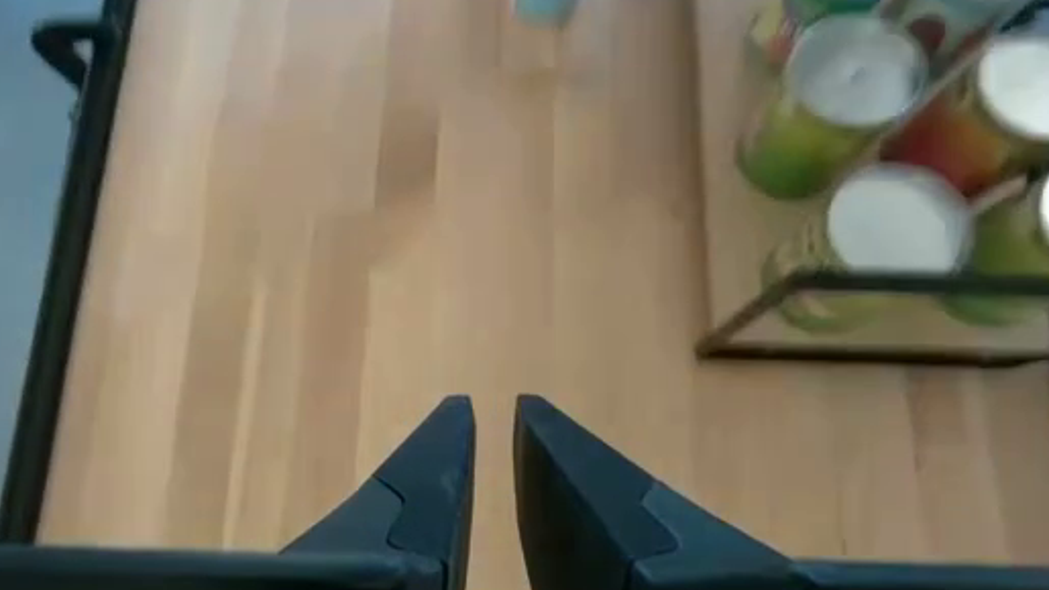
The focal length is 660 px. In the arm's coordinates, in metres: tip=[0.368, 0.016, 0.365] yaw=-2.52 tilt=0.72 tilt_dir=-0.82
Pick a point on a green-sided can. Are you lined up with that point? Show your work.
Green-sided can: at (1027, 222)
Spot straight below the gripper: (506, 528)
Offset right in the image: about 0.270 m
Offset up in the image: about 0.138 m
Image right, in the arm's axes = (cos(yaw), sin(yaw)) = (cos(-2.52), sin(-2.52)) = (-0.813, -0.582)
Image up, in the arm's axes = (-sin(yaw), cos(yaw)) = (0.582, -0.813)
Move = offset right * image right + offset up * image up = 0.270 * (-0.813, -0.582) + 0.138 * (0.582, -0.813) = (-0.139, -0.269) m
Target = tip + move = (0.368, 0.016) + (-0.139, -0.269) = (0.229, -0.253) m
Length of the move = sqrt((-0.139)^2 + (-0.269)^2) = 0.303 m
Lined up (within 0.02 m)? 0.303 >= 0.02, so no
